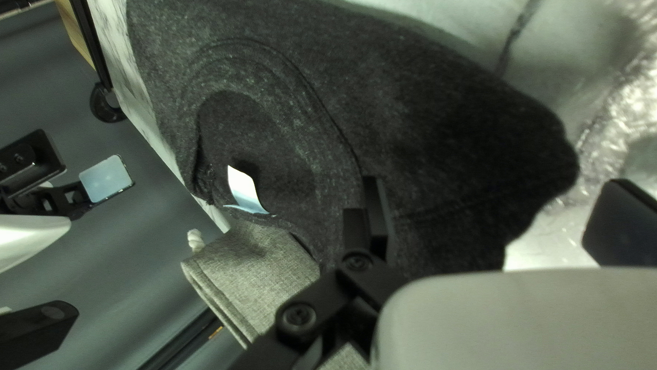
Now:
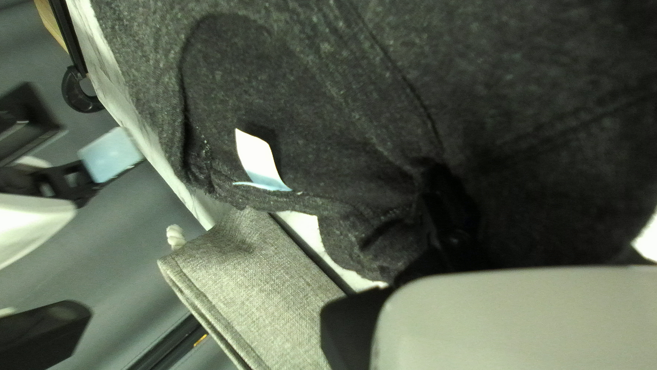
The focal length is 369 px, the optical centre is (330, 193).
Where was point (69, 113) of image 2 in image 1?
[94, 123]
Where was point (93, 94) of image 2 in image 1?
[117, 105]
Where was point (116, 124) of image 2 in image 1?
[137, 134]
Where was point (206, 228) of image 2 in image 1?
[223, 231]
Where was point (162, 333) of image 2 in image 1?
[181, 327]
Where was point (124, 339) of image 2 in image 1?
[146, 332]
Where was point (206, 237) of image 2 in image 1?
[222, 241]
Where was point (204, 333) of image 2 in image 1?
[219, 326]
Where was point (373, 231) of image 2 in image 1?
moved
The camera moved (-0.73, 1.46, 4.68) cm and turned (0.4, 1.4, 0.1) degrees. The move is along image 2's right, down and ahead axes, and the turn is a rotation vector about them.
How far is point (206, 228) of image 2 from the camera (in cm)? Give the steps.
Match in image 1: (223, 231)
Lens distortion: small
Without the rotation = (223, 231) rotated by (-0.4, -1.4, -0.1) degrees = (213, 234)
Parallax in x = 213 − 206 = 7 px, too small to triangulate
Estimated depth ≈ 68.4 cm
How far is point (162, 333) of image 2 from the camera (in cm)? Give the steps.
Match in image 1: (181, 327)
Lens distortion: small
Without the rotation = (181, 327) rotated by (-0.4, -1.4, -0.1) degrees = (170, 332)
Parallax in x = 170 − 162 = 8 px, too small to triangulate
Estimated depth ≈ 63.0 cm
